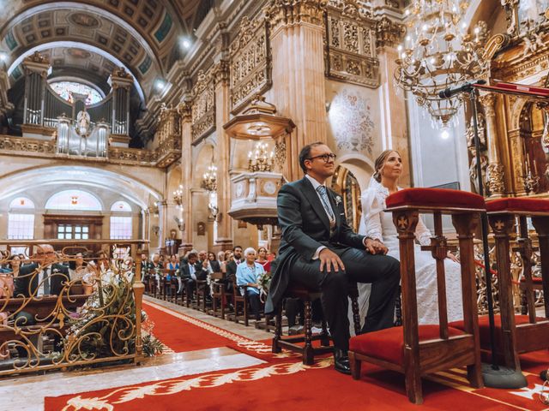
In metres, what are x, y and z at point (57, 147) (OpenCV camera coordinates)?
(-9.01, -2.40, 18.02)

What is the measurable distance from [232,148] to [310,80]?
3527 millimetres

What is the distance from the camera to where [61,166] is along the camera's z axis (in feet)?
59.7

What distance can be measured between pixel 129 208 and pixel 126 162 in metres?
4.95

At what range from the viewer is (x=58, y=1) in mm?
17891

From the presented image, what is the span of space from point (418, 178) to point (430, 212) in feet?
25.0

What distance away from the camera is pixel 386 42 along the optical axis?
10117mm

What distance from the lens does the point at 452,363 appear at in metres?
2.13

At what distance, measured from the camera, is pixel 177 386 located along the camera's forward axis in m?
2.44

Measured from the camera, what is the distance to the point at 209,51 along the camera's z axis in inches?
533

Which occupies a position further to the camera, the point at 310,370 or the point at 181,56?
the point at 181,56

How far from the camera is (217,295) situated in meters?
6.68

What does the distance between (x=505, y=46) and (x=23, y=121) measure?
19566mm

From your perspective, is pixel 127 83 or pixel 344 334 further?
pixel 127 83

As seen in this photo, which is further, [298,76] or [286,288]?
[298,76]

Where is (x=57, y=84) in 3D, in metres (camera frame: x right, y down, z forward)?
(-11.50, -6.45, 23.09)

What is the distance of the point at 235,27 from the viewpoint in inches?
470

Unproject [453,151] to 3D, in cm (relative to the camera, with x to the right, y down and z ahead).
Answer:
(354, -108, 859)

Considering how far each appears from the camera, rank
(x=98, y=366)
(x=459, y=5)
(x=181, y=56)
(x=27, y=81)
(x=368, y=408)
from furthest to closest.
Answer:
(x=27, y=81)
(x=181, y=56)
(x=459, y=5)
(x=98, y=366)
(x=368, y=408)

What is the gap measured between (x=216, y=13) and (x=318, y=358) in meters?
11.4

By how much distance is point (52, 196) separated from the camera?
861 inches

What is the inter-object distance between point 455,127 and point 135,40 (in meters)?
16.5

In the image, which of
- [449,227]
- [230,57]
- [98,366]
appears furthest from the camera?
[230,57]
